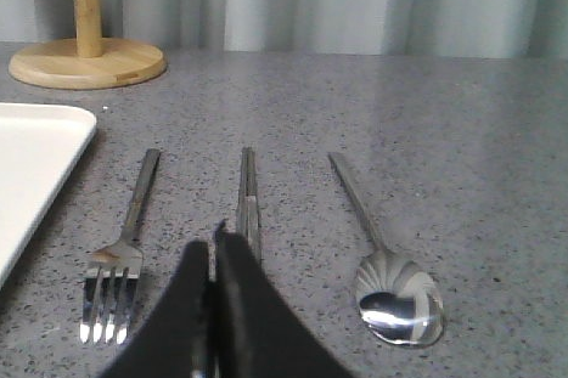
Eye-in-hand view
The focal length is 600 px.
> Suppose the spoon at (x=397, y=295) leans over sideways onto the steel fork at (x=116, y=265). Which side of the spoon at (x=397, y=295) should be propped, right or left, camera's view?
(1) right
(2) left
2
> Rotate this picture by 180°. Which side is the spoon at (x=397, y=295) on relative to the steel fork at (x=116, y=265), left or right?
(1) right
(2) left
2
